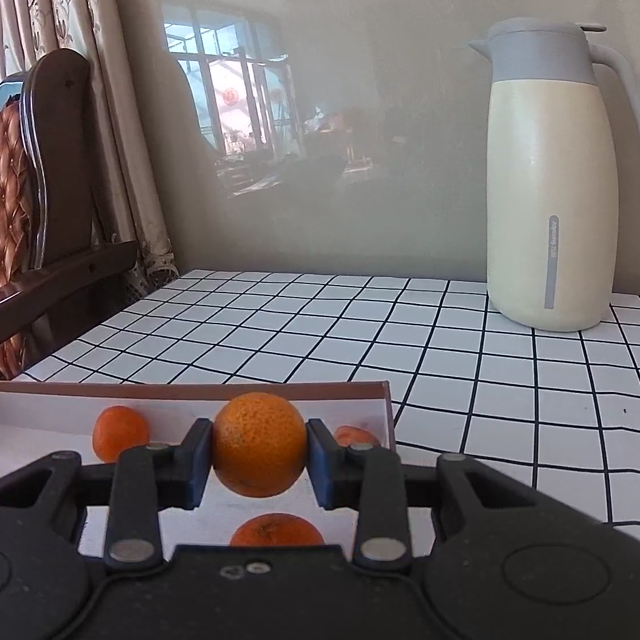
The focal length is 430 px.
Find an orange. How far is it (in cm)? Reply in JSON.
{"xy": [258, 430], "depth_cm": 12.3}
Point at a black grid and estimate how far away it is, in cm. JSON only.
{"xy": [611, 418], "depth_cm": 20.8}
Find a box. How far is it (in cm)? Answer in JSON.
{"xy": [10, 423], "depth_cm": 31.4}
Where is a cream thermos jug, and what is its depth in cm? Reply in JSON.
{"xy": [550, 159], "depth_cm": 26.0}
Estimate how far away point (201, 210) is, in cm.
64.1
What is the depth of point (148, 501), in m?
0.071
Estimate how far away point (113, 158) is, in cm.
61.3
